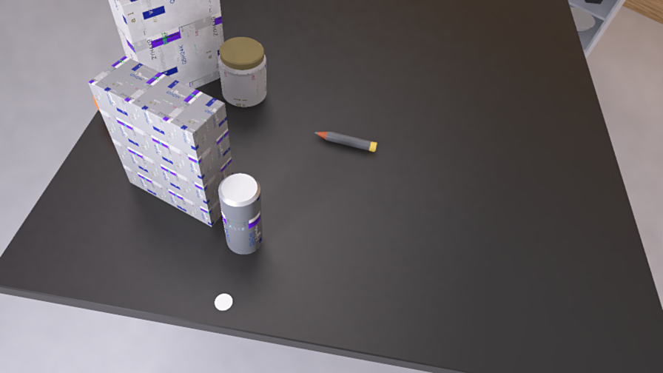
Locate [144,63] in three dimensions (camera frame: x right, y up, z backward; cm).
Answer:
(-31.1, 20.5, -75.8)

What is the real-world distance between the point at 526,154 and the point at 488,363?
0.415 metres

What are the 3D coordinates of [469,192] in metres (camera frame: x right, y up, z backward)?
(0.238, -0.010, -0.786)

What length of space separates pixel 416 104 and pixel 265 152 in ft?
1.059

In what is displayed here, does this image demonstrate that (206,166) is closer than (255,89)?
Yes

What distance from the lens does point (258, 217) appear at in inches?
24.28

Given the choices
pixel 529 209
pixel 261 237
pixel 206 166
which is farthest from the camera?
pixel 529 209

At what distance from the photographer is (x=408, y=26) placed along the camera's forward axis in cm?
106.4

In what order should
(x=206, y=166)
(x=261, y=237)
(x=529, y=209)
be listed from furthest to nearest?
(x=529, y=209)
(x=261, y=237)
(x=206, y=166)

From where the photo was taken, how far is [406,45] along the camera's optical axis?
101.9 cm

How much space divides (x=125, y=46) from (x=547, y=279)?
77.9 cm

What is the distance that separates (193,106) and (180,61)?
295mm

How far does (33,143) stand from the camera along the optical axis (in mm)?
1564

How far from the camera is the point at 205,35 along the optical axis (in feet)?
2.631

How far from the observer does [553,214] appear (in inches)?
30.54

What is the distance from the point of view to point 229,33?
3.218 feet

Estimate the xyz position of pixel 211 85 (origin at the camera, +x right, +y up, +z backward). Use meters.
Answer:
(-0.231, 0.195, -0.880)

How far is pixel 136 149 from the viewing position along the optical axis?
630 mm

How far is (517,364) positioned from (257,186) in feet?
1.390

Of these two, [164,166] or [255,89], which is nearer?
[164,166]

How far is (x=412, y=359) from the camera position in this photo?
0.606 m

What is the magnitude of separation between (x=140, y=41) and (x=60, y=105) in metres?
1.183

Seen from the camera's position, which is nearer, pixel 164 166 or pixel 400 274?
pixel 164 166
